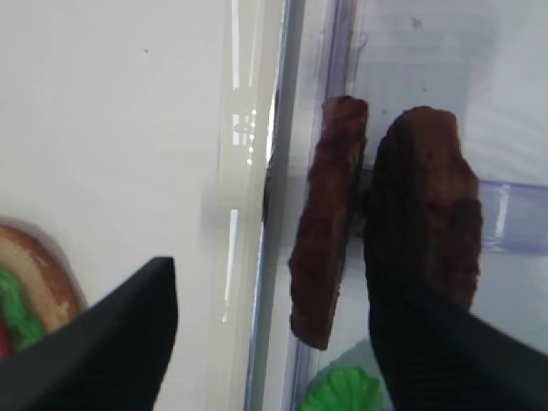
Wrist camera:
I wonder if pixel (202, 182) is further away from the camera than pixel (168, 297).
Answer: Yes.
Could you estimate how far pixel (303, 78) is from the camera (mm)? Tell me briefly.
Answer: Estimated at 204 mm.
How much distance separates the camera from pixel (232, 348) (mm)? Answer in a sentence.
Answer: I'd say 232 mm.
